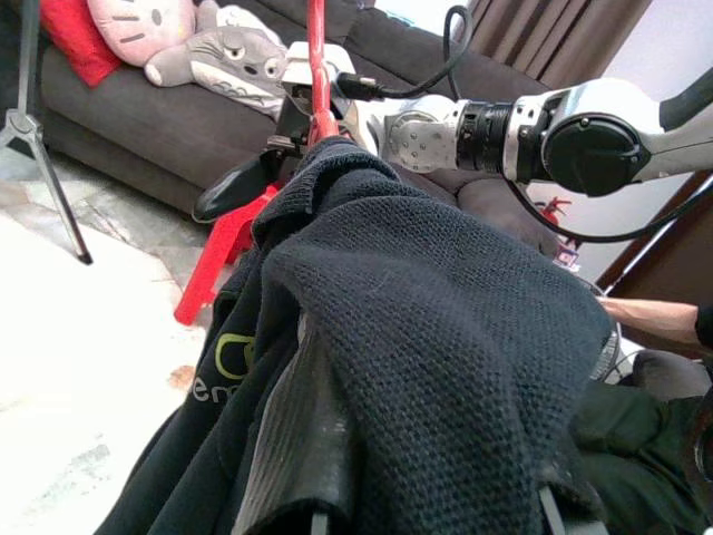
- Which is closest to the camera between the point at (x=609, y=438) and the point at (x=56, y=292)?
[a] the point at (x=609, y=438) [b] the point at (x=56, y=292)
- [a] the point at (x=609, y=438)
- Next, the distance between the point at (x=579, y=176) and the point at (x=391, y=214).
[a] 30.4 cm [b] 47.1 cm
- [a] 30.4 cm
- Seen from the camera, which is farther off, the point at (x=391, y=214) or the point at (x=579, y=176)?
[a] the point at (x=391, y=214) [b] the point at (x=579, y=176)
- [b] the point at (x=579, y=176)
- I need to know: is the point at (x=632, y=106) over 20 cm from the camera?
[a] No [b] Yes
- [b] Yes
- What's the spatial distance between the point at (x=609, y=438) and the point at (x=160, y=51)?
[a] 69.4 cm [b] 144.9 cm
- [b] 144.9 cm
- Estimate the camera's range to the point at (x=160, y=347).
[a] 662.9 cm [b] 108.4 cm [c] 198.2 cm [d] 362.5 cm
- [b] 108.4 cm
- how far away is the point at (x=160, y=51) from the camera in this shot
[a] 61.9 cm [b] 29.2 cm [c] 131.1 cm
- [c] 131.1 cm
